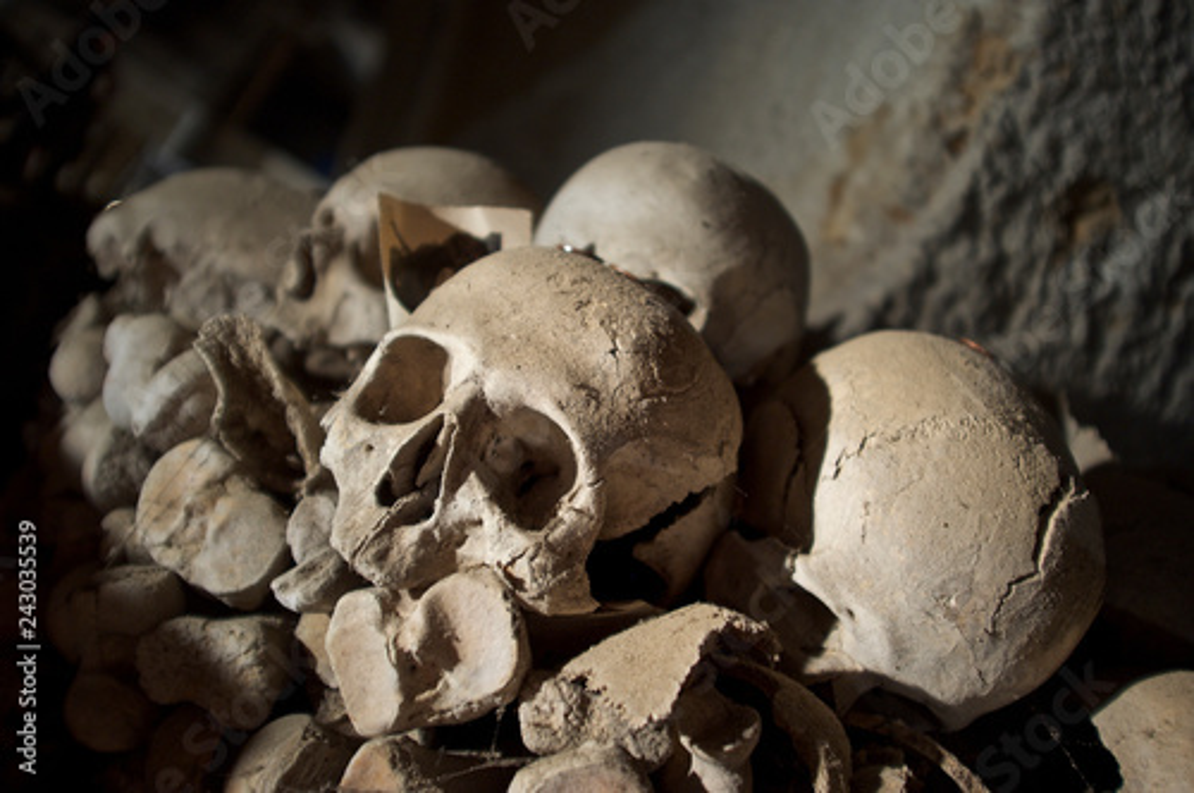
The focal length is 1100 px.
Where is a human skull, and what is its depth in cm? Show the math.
Location: (528, 431)
Edges: (337, 483), (729, 383)
Size in pixels = sqrt((729 - 337)^2 + (483 - 383)^2) = 405 px
Physical size ≈ 16.4 cm
Depth = focal length * physical size / size in pixels = 1100 * 16.4 / 405 = 44.5 cm
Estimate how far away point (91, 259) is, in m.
0.607
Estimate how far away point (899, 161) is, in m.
0.763
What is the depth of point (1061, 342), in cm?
74.6
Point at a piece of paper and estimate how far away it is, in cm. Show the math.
Location: (438, 244)
Edges: (383, 266), (528, 211)
Size in pixels = sqrt((528 - 383)^2 + (266 - 211)^2) = 155 px
Physical size ≈ 8.1 cm
Depth = focal length * physical size / size in pixels = 1100 * 8.1 / 155 = 57.5 cm
